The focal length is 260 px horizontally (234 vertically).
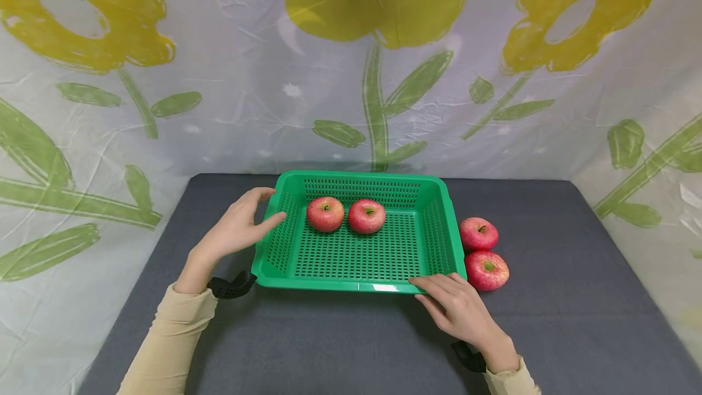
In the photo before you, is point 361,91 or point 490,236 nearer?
point 361,91

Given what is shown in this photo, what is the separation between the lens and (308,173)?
0.569m

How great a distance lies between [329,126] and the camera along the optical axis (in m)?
0.497

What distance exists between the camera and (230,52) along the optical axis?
1.195 feet

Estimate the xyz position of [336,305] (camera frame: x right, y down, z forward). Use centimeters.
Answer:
(-3.7, 22.3, 49.7)

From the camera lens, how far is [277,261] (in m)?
0.483

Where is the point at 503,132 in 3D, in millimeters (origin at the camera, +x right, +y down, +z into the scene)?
(304, -149, 548)

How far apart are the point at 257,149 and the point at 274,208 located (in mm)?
168

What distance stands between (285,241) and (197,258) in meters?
0.203

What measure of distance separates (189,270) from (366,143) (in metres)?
0.403

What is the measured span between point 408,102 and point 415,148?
5.20 inches

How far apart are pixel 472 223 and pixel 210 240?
46.9 centimetres

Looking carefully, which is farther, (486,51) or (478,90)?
(478,90)

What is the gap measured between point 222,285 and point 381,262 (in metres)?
0.297

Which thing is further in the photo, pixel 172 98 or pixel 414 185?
pixel 414 185

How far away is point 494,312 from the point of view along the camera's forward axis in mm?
491

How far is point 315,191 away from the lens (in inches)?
23.01

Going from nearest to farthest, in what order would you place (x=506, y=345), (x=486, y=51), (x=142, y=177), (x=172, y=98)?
(x=506, y=345)
(x=486, y=51)
(x=172, y=98)
(x=142, y=177)

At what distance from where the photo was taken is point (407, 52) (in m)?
0.378

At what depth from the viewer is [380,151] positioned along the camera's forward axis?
60.1 centimetres

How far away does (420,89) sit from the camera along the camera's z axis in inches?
17.78

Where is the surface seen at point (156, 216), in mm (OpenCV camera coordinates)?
(-422, 43, 558)

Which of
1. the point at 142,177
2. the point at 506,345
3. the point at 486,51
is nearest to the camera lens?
the point at 506,345
